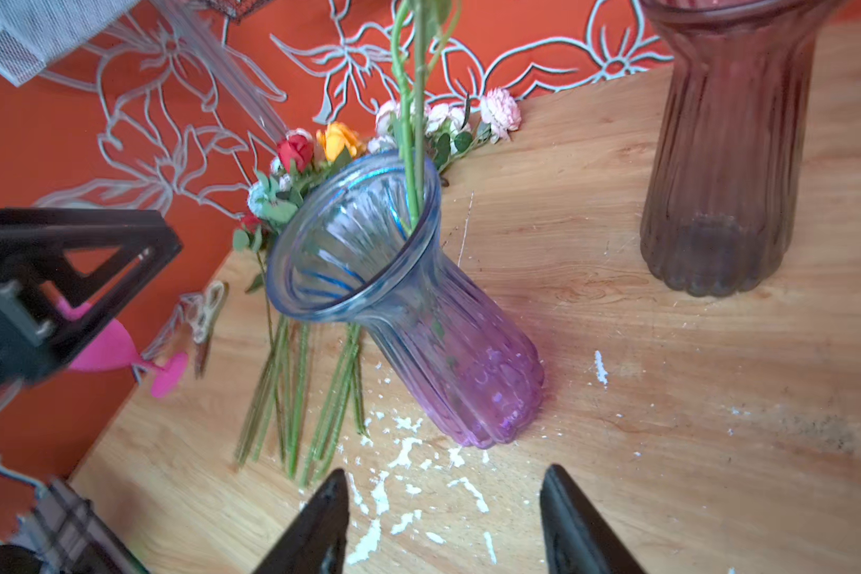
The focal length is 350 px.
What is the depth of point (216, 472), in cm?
42.6
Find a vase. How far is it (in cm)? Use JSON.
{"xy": [384, 286], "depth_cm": 14.5}
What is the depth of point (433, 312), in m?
0.19
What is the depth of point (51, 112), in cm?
55.7
